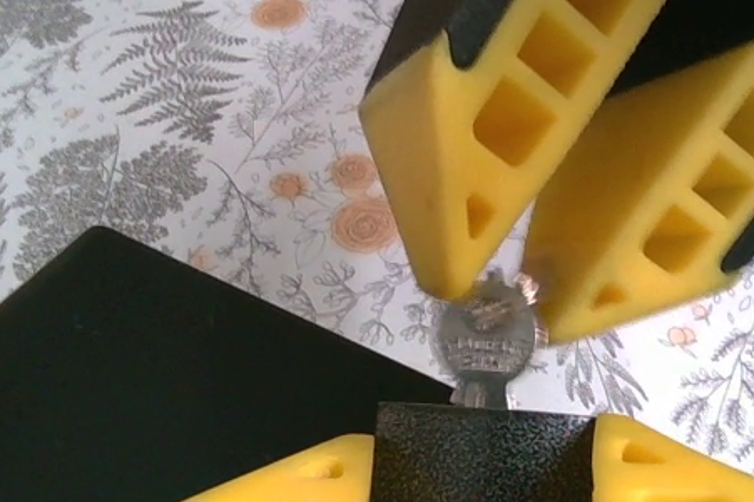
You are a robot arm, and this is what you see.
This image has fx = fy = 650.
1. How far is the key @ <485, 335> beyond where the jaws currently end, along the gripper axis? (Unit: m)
0.012
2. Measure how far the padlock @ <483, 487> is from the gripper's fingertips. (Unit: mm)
10
